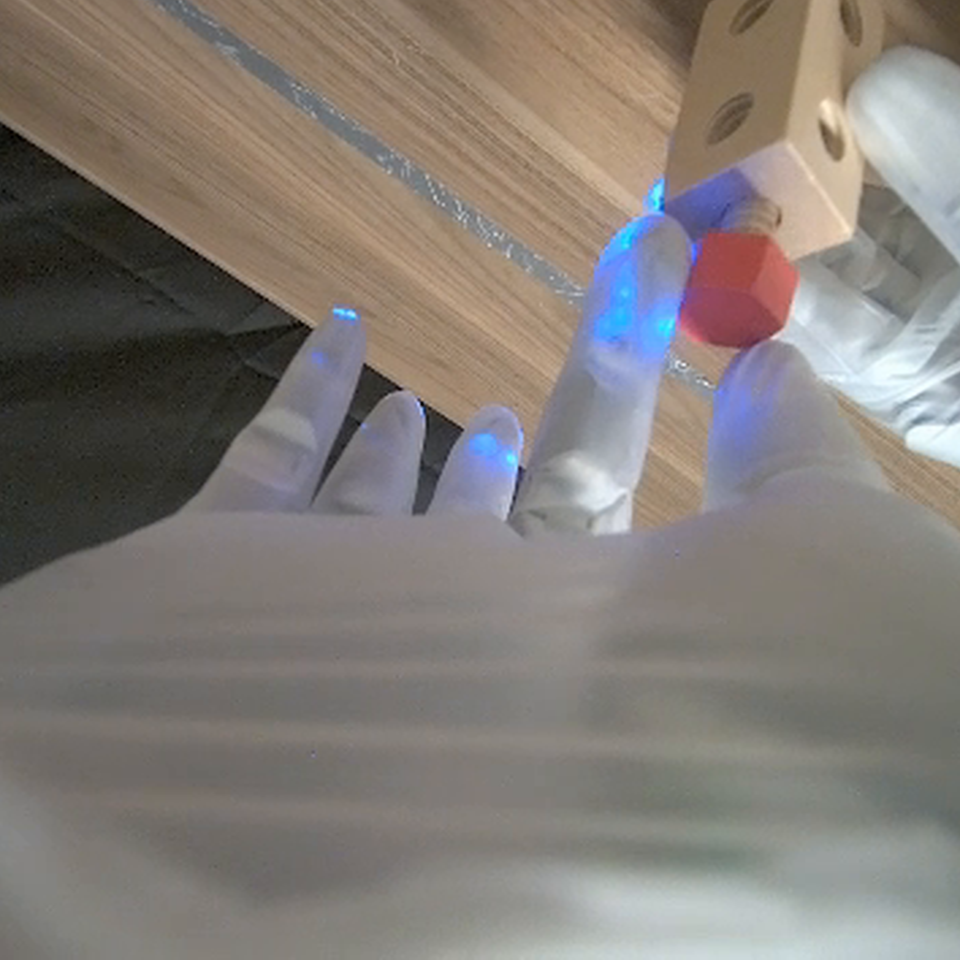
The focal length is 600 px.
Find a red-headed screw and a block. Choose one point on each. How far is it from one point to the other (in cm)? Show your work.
Red-headed screw: at (741, 283), depth ≈ 12.2 cm
Block: at (771, 82), depth ≈ 12.9 cm
Offset in the image plane ≈ 4.3 cm
Depth offset = 12.9 - 12.2 = 0.7 cm
Total distance = √(offset in the image plane² + depth offset²) = √(4.3² + 0.7²) = 4.4 cm
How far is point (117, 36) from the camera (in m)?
0.374
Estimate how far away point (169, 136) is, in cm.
43.5
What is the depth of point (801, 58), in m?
0.124
